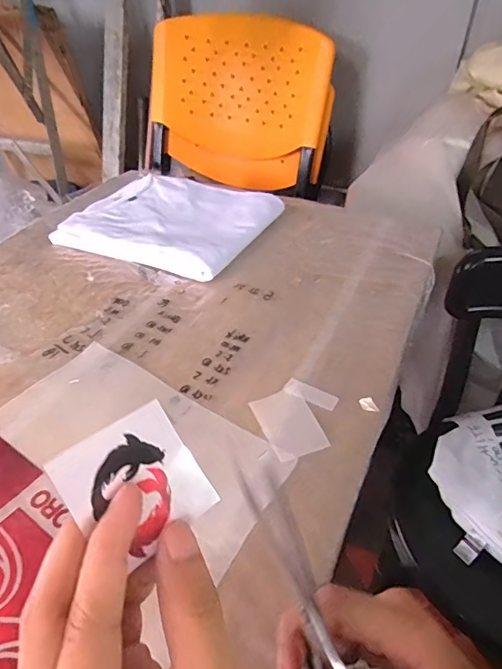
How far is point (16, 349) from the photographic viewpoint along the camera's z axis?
475mm

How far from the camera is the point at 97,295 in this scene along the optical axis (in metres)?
0.551

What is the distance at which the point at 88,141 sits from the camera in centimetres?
136.7

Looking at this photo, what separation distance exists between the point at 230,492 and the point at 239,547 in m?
0.043

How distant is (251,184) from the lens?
128.6cm

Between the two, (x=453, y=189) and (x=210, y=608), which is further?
(x=453, y=189)

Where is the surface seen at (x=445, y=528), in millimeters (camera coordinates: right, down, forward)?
(296, 296, 709)

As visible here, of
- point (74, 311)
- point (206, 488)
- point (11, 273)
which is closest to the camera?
point (206, 488)

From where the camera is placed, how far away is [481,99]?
3.103 ft

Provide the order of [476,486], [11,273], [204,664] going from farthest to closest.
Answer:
[476,486], [11,273], [204,664]

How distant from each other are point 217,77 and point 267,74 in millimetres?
140

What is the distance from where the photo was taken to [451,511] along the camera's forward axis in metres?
0.703

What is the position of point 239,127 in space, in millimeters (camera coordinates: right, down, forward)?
(-31, -540, 1212)

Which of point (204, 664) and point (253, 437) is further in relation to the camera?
point (253, 437)

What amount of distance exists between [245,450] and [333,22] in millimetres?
1225

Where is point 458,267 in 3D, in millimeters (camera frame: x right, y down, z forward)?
(312, -101, 700)

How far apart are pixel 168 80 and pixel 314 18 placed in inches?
16.13

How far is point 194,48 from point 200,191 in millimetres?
664

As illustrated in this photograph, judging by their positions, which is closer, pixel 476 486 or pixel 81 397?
pixel 81 397

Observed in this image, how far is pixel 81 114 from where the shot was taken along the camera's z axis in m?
1.312

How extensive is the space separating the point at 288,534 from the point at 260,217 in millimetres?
439

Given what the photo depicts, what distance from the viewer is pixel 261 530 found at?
1.083 ft

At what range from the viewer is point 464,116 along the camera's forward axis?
0.924 meters
